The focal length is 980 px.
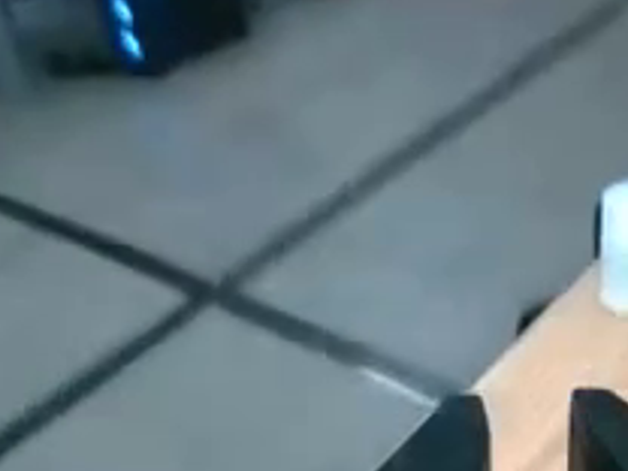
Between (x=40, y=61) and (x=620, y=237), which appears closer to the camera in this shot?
(x=620, y=237)

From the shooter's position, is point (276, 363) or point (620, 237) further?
point (276, 363)

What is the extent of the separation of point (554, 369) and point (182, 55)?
9.942 feet

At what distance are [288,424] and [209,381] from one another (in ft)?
0.711

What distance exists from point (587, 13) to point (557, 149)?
0.957m

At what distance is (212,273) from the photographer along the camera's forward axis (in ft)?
7.336

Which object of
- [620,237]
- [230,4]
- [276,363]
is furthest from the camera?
[230,4]

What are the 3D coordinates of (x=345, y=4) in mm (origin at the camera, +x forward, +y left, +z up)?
(3600, -127, 838)

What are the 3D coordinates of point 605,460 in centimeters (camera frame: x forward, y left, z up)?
(8.4, -2.6, -2.0)

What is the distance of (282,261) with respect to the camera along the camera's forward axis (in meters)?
2.226

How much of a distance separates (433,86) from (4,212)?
123.9cm

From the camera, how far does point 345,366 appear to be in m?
1.870

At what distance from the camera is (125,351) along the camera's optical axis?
2036 mm

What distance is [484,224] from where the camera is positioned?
7.293 ft

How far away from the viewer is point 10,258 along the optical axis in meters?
2.433

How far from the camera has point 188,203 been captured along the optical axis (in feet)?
8.293

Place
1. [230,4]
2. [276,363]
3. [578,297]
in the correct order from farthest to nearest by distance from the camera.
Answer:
1. [230,4]
2. [276,363]
3. [578,297]

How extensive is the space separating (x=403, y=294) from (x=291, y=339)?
25.5 cm

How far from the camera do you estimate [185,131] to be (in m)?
2.889

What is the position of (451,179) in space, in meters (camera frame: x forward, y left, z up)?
(2.410, -0.346, 0.137)

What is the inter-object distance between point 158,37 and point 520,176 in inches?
56.56

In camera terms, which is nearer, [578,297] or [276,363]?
[578,297]

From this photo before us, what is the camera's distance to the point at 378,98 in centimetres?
289.4
